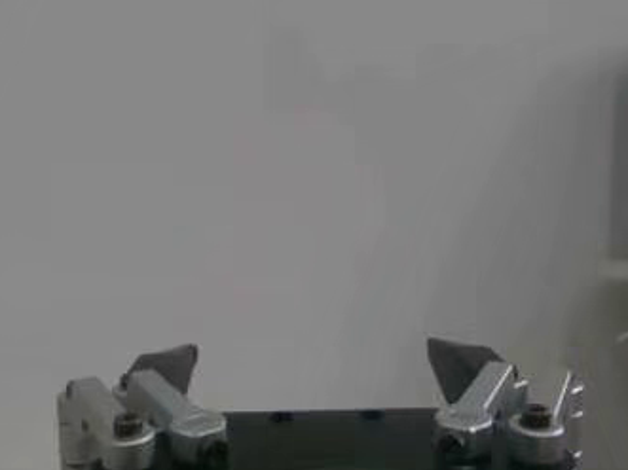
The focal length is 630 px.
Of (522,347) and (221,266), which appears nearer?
(221,266)

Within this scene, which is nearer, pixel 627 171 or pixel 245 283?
pixel 245 283

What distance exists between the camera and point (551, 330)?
2.074ft

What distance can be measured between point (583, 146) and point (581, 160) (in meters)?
0.014

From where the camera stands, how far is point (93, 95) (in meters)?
0.538

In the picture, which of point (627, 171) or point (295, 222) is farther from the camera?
point (627, 171)

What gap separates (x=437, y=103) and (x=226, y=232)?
0.800 feet

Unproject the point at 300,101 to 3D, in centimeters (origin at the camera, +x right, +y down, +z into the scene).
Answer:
(-1.3, -12.5, 58.4)

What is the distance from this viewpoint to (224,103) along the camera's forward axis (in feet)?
1.858

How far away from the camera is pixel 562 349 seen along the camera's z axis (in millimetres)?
633

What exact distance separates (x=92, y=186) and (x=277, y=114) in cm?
17.9

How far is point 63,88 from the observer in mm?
532

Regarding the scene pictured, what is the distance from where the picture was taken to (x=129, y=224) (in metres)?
0.545

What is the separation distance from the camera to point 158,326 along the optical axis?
54.7 centimetres

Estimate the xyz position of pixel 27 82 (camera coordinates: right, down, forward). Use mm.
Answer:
(-245, -131, 524)

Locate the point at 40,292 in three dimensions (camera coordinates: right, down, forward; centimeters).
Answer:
(-23.3, 4.9, 52.6)

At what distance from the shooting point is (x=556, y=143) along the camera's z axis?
2.129 feet

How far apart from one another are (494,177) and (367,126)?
140 millimetres

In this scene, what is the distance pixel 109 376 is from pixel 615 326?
19.67 inches

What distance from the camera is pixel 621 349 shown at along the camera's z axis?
64.7 cm

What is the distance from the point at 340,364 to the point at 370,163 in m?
0.191
